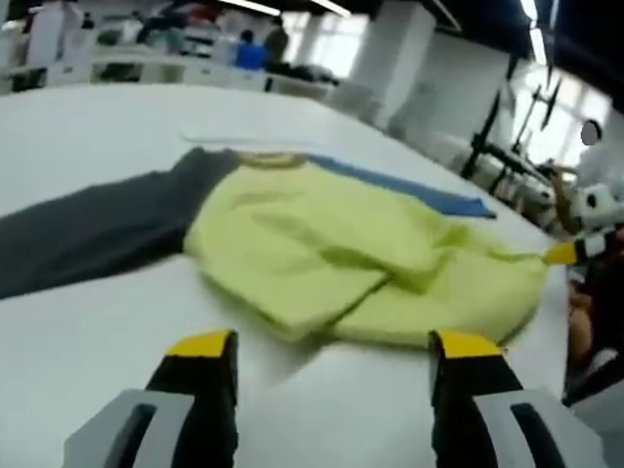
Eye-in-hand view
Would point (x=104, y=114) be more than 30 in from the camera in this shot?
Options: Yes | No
No
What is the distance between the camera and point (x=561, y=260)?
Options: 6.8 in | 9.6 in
9.6 in
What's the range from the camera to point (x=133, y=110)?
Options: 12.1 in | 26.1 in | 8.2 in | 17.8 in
17.8 in
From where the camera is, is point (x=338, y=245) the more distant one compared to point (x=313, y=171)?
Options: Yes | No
No
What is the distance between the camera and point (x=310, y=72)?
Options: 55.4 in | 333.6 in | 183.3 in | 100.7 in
100.7 in
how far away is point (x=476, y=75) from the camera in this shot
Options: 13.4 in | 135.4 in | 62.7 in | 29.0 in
135.4 in
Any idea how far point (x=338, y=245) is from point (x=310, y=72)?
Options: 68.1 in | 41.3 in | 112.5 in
112.5 in
